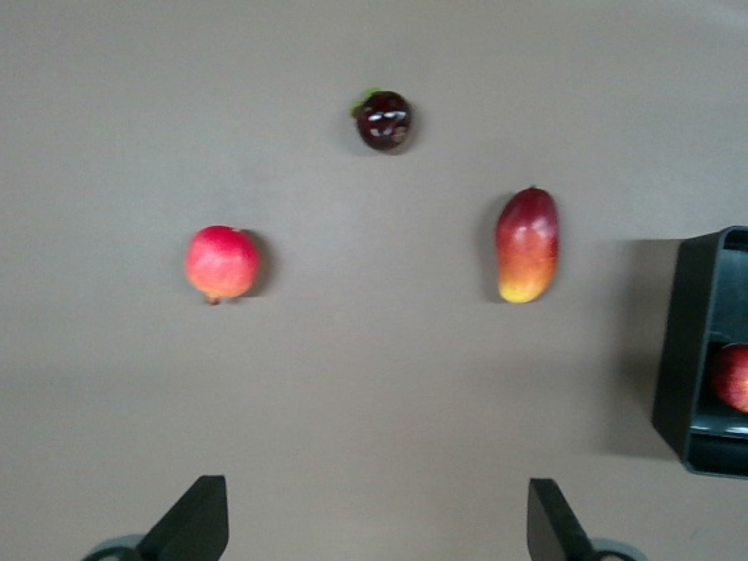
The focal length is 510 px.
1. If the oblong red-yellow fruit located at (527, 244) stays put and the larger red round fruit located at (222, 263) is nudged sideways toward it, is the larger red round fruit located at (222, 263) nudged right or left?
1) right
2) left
1)
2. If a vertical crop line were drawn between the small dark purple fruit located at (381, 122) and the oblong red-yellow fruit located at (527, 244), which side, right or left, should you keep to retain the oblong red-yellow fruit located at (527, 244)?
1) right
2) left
1)
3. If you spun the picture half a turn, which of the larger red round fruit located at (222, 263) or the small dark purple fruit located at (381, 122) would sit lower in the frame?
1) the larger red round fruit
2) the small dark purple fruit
2)
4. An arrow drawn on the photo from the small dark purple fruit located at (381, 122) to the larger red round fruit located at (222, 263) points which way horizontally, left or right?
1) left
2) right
1)
